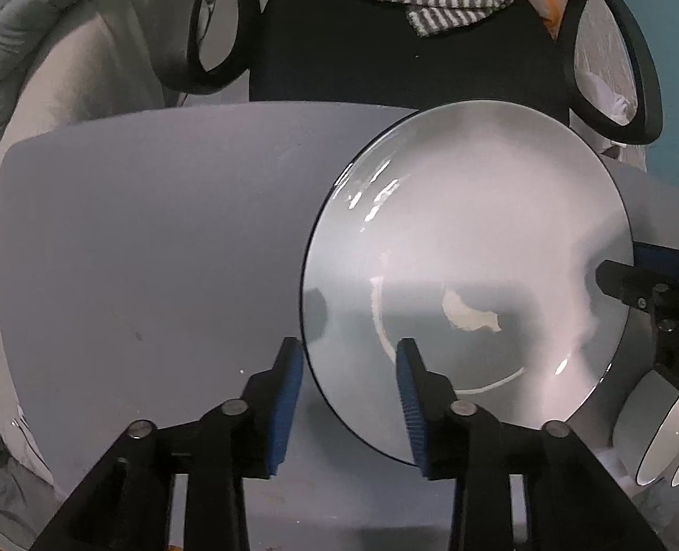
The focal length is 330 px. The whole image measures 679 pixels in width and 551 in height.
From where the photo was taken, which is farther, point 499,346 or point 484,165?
point 499,346

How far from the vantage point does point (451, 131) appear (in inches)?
4.53

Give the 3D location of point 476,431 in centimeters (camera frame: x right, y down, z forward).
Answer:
(3.3, 3.8, 6.7)

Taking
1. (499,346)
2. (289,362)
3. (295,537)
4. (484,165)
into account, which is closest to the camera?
(289,362)

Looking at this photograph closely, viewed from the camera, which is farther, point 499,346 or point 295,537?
point 295,537

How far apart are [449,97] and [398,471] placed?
0.425 meters

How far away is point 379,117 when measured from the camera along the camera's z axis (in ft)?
0.513

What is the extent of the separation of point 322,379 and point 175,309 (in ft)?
0.332

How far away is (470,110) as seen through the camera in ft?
0.352

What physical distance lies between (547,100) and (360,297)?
45.8cm

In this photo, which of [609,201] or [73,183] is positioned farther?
[73,183]

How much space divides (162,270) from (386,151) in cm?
13.8

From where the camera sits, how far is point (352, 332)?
139 mm

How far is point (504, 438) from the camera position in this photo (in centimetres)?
6.8

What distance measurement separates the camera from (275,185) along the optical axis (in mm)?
162

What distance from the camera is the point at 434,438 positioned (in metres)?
0.072

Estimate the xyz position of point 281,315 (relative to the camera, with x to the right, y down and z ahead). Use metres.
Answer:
(-0.031, 0.022, 0.172)

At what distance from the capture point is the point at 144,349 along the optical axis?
0.574ft

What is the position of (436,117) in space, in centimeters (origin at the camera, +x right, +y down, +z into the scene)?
(3.7, -5.9, 10.9)

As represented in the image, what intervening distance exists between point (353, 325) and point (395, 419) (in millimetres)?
49

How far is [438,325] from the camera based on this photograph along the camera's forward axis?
0.493 ft

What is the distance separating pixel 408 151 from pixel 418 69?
0.340 m

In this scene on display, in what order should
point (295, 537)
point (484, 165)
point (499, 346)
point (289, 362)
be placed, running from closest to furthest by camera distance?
point (289, 362) → point (484, 165) → point (499, 346) → point (295, 537)
